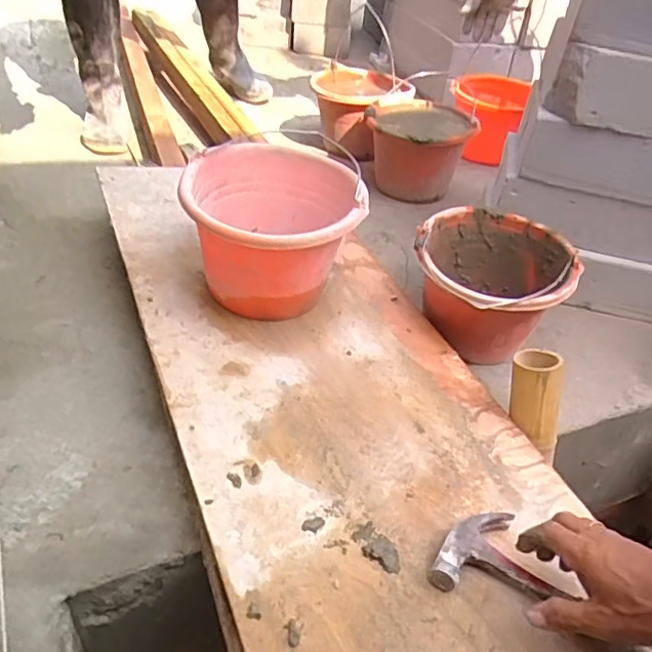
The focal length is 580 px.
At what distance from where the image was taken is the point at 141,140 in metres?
1.41

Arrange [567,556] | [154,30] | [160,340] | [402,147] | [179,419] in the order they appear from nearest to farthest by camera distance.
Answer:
[567,556], [179,419], [160,340], [402,147], [154,30]

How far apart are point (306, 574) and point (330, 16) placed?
2.19 meters

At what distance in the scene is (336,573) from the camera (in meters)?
0.52

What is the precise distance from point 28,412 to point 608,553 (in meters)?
0.65

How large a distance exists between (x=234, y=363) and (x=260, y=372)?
1.37 inches

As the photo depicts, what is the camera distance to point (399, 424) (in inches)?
26.02

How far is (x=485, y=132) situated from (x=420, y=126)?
222 millimetres

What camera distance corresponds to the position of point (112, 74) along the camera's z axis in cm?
139.5

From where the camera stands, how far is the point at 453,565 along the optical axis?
51.6 centimetres

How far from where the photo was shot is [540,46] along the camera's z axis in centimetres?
167.7

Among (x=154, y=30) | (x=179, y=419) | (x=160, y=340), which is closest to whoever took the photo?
(x=179, y=419)

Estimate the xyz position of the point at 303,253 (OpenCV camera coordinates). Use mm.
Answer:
(-25, -83, 665)

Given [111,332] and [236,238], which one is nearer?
[236,238]

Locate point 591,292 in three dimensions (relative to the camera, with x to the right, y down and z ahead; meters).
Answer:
(0.452, -0.057, 0.985)

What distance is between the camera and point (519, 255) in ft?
3.04

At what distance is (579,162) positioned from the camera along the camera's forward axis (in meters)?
0.87

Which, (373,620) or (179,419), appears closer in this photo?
(373,620)

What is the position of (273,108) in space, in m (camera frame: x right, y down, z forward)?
(-0.162, -0.667, 1.779)

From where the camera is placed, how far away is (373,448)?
2.062 ft

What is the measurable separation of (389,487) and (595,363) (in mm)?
473

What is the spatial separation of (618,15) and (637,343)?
1.629ft

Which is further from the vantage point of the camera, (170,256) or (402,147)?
(402,147)
